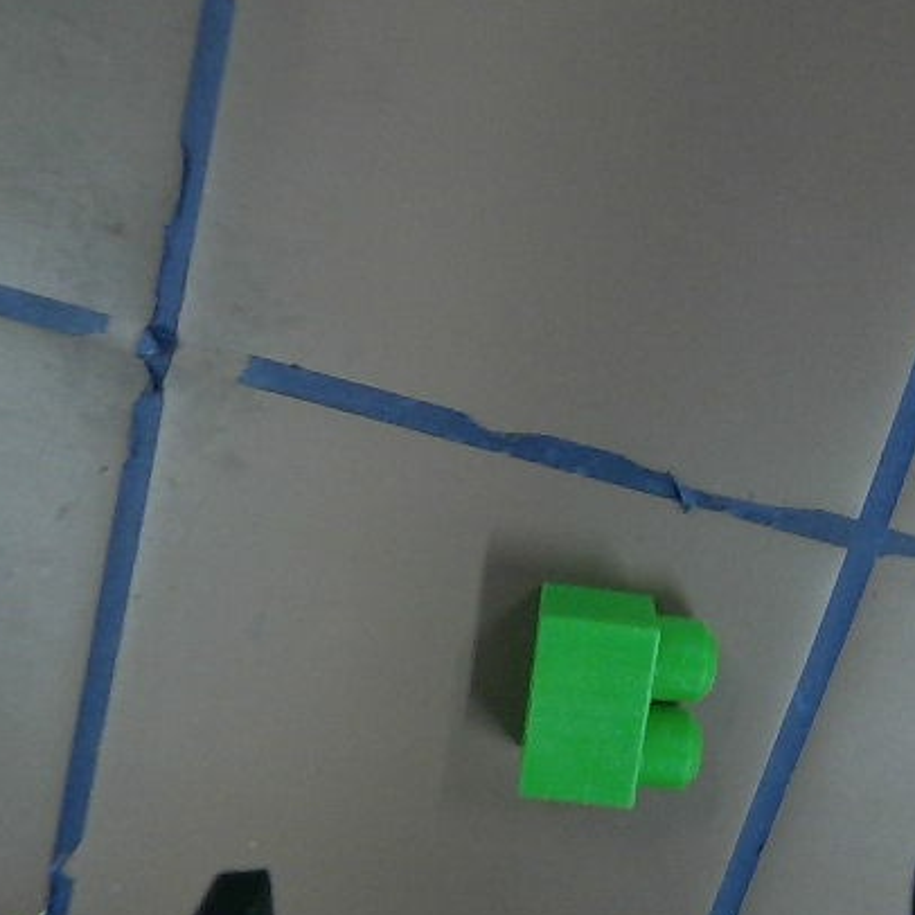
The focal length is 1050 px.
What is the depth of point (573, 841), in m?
0.374
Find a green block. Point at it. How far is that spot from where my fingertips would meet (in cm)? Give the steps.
Where the fingertips would meet: at (586, 891), depth ~ 16.0 cm
Green block: at (618, 665), depth ~ 32.0 cm
Ahead = object depth - fingertip depth = 32.0 - 16.0 = 16.0 cm
Right of the fingertips ~ 2.2 cm
Down from the fingertips ~ -1.1 cm
Straight-line distance = sqrt(ahead**2 + right**2 + down**2) = sqrt(16.0**2 + 2.2**2 + (-1.1)**2) = 16.2 cm
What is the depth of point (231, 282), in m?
0.327
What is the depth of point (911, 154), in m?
0.305
